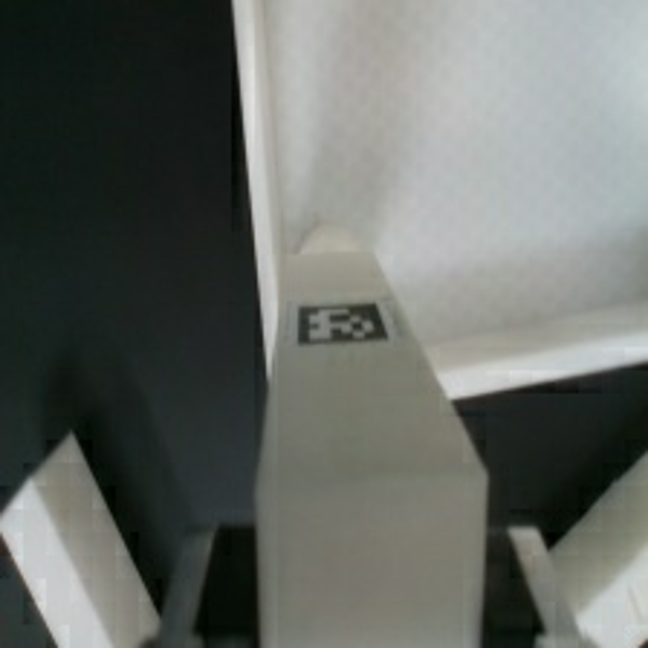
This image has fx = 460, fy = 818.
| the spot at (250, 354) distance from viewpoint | 20.9 cm |
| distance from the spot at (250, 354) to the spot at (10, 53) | 12.5 cm |
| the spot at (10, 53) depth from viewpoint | 19.6 cm |
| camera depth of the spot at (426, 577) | 6.4 cm |
